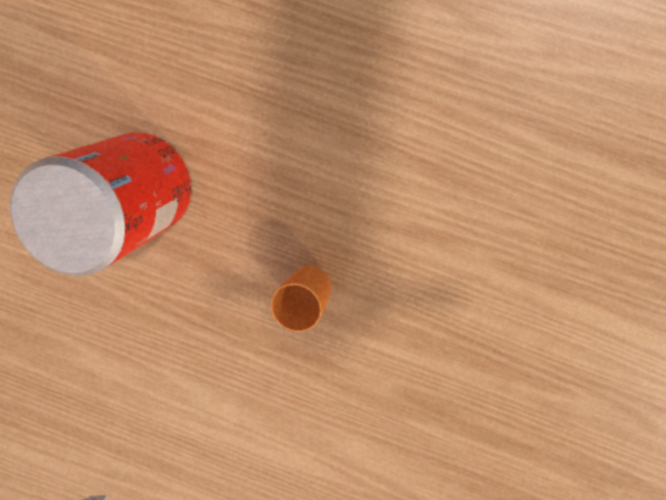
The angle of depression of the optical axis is 69°.
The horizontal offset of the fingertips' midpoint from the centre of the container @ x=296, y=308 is 136mm.
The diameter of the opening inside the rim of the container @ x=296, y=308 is 34mm.
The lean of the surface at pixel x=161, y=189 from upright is 0°.
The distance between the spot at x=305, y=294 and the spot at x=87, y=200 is 173mm.
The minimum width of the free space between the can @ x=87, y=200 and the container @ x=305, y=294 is 89mm.
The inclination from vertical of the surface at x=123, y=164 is 0°.
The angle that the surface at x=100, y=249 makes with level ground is 0°.
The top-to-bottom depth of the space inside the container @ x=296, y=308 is 40mm.
